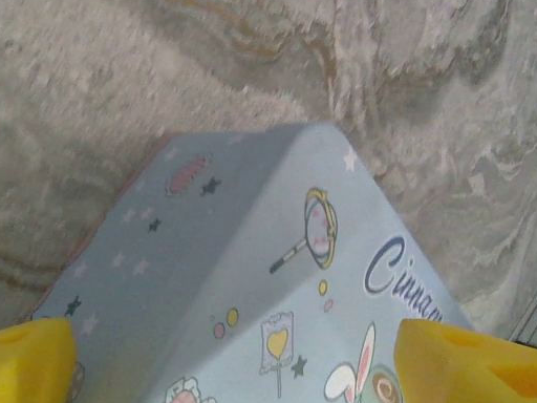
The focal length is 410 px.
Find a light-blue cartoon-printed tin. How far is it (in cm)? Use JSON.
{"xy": [236, 301], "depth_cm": 9.2}
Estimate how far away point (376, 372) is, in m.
0.132
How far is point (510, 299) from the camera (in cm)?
43.0
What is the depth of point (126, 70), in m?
0.150
